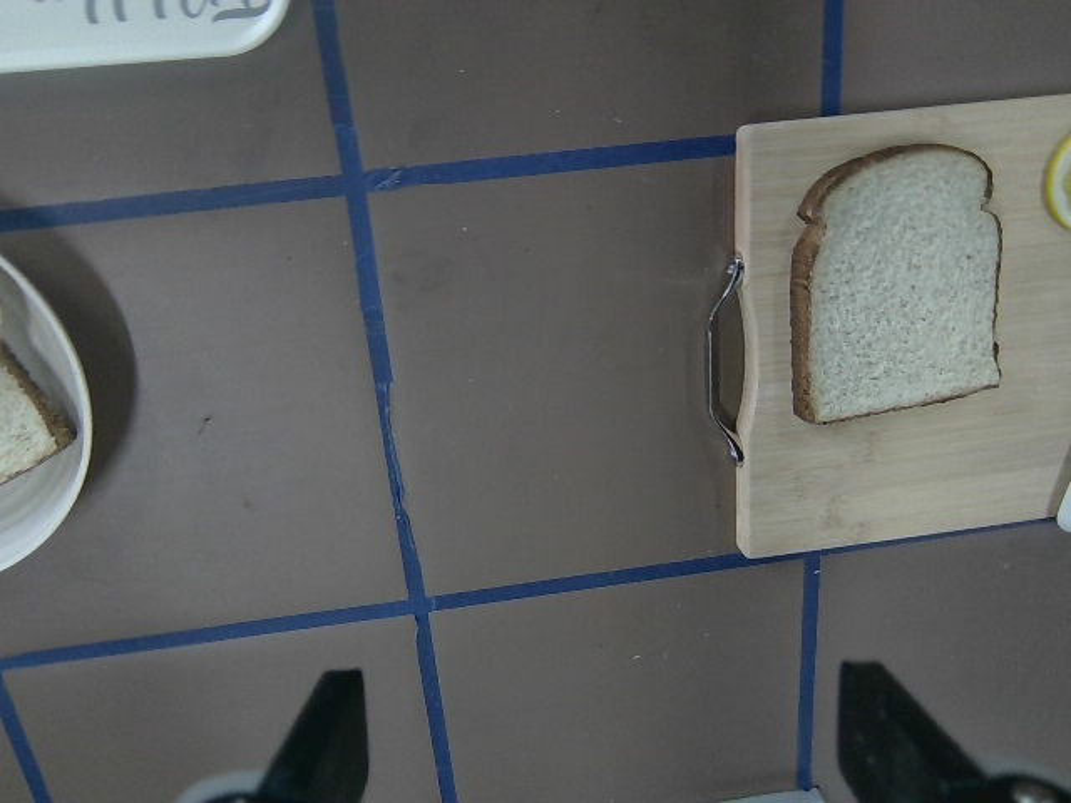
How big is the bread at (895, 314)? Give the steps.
True size ≈ 13.2 cm
Opposite edges: (895, 148), (895, 409)
Size in pixels = 409 − 148 = 261 px
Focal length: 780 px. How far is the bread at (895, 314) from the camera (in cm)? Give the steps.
Distance = focal length × true size ÷ size in pixels = 780 × 13.2 ÷ 261 = 39.4 cm
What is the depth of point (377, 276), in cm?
38.9
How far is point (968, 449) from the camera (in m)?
0.440
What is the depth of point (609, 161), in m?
0.383
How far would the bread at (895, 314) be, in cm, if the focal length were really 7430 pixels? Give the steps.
Distance = focal length × true size ÷ size in pixels = 7430 × 13.2 ÷ 261 = 375.8 cm
